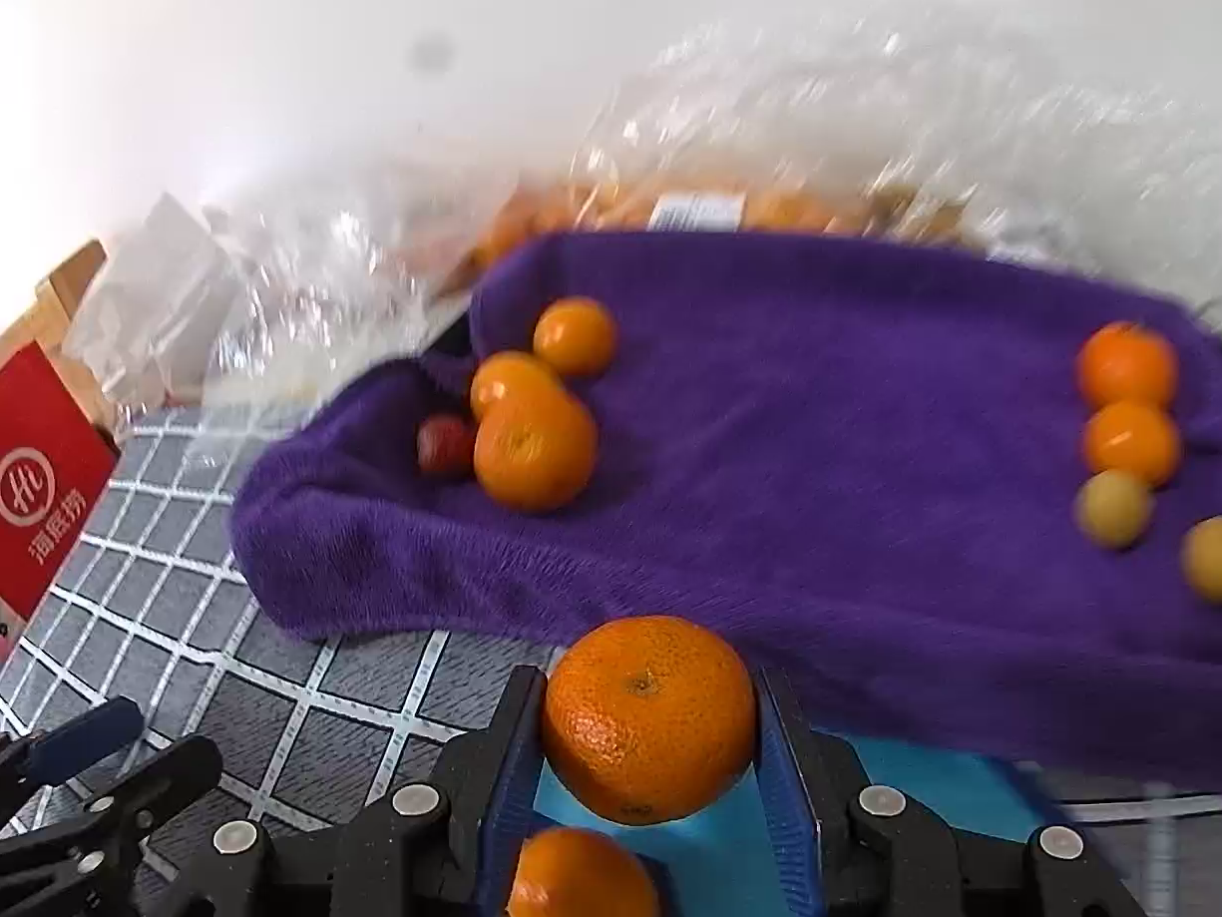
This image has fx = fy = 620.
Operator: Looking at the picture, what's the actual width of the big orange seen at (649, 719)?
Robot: 0.037 metres
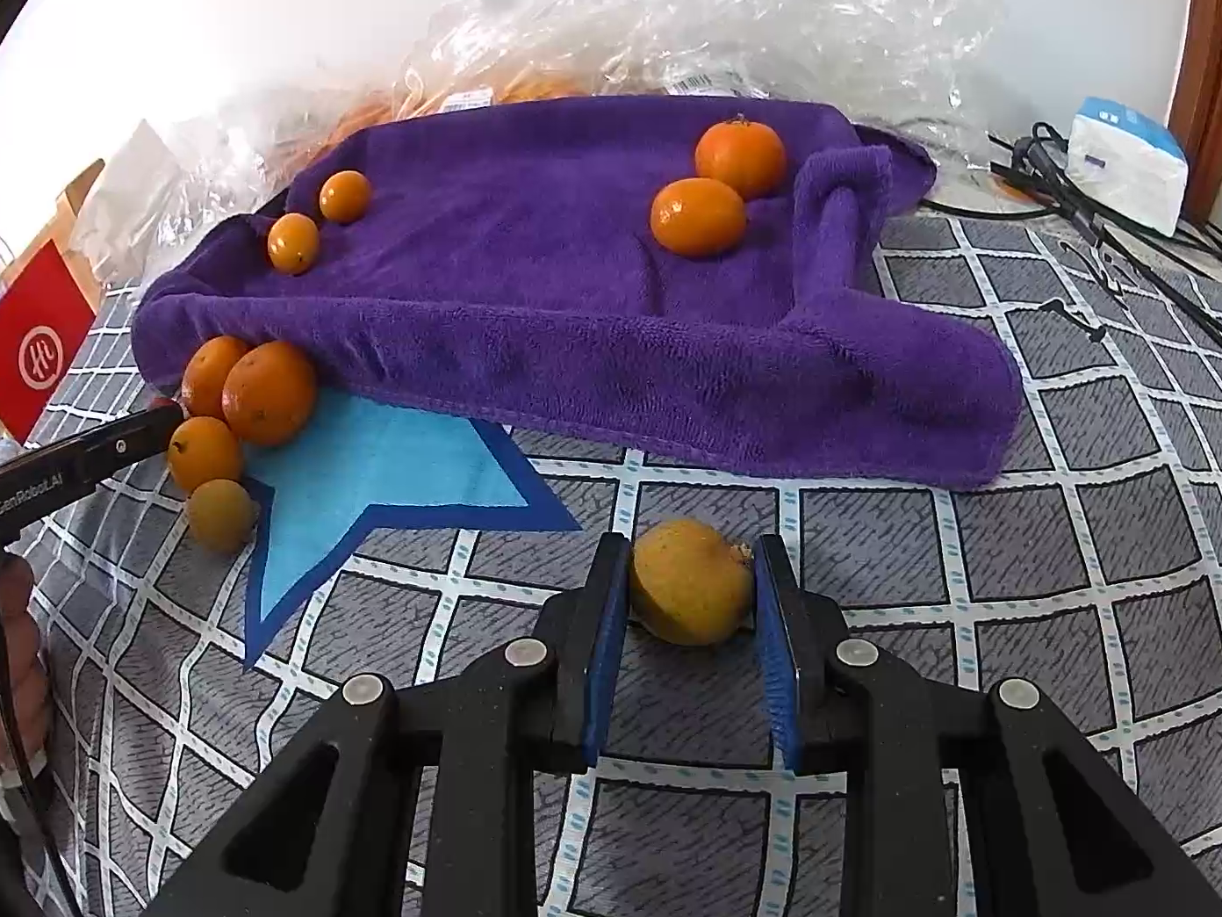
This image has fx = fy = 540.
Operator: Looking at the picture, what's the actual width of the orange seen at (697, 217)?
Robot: 0.036 metres
